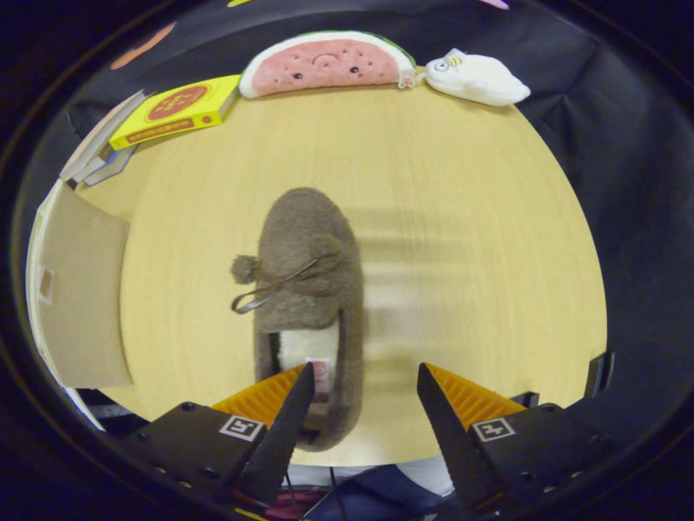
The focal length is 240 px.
Give me the range from the camera to the wooden table located at (x=459, y=213). Report lengths in metres.
0.245
Find which of the point at (x=204, y=267) and the brown fuzzy shoe located at (x=309, y=289) lies farther from the camera.
point at (x=204, y=267)
Depth reading at the point at (x=183, y=316)? Report lengths in metres.
0.209
Camera distance of the point at (x=489, y=187)? Report lengths in metres.
0.261
Would you say the point at (x=215, y=348) or the point at (x=234, y=226) is farther from the camera?
point at (x=234, y=226)
Would you say the point at (x=179, y=213) sits under 0.14 metres away from the camera?
No
What depth does the camera see the point at (x=538, y=403) at? Report lengths in metres.
0.165
